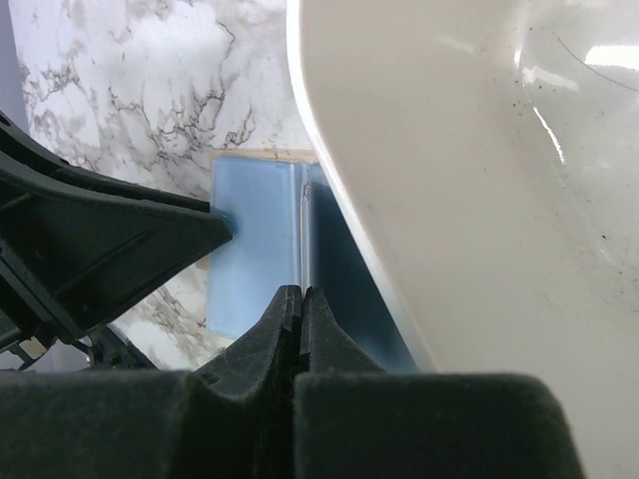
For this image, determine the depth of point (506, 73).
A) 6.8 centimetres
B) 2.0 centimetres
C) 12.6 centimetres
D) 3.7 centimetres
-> C
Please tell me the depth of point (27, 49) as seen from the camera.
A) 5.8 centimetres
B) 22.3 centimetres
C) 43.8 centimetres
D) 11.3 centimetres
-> C
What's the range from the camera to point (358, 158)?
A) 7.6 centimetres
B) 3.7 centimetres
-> A
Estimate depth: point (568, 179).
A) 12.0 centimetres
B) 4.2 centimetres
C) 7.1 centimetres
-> A
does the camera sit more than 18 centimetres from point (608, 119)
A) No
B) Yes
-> A
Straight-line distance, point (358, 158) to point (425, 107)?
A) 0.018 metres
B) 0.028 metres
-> B
